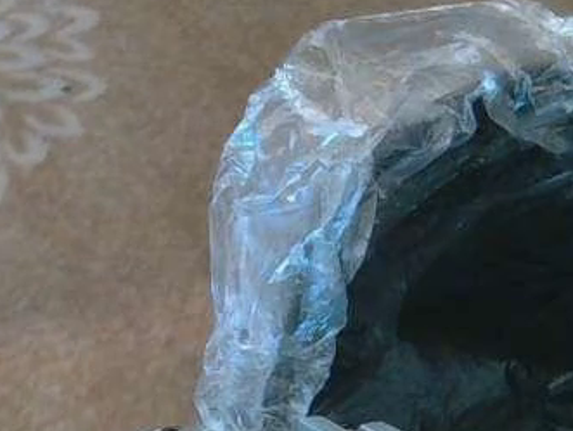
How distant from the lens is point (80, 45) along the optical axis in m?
0.66

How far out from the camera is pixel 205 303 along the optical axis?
0.52 m

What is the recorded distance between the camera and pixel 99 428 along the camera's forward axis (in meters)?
0.45

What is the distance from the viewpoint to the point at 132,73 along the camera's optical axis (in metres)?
0.65

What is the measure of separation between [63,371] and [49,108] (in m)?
0.25

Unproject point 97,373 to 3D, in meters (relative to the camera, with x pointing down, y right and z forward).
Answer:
(0.113, -0.134, 0.470)

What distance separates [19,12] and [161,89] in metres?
0.17

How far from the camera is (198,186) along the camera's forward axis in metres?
0.59

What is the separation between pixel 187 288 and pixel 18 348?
0.444 ft

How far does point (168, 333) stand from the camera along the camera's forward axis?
0.50 metres

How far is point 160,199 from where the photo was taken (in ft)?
1.87

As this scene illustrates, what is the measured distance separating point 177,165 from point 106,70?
131 mm

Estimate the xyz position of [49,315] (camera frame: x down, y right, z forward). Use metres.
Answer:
(0.074, -0.175, 0.486)

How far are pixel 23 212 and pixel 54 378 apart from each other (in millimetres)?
146

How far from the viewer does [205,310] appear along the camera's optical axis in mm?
520

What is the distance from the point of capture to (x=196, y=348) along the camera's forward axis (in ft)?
1.65

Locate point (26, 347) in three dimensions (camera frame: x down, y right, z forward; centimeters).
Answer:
(9.5, -18.6, 46.8)

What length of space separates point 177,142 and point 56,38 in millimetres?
172
